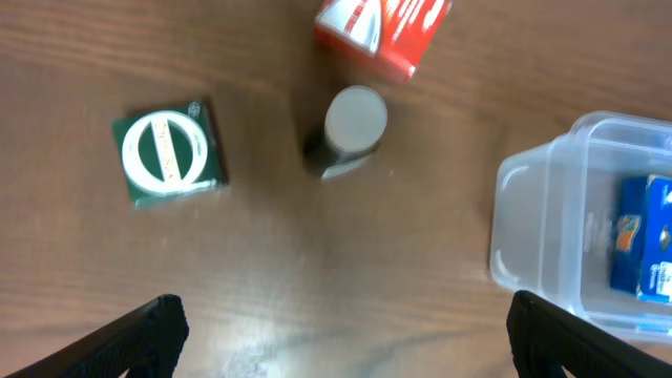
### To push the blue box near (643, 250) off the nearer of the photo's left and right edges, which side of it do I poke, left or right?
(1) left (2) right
1

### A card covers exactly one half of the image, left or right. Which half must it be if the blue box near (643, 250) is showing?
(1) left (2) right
1

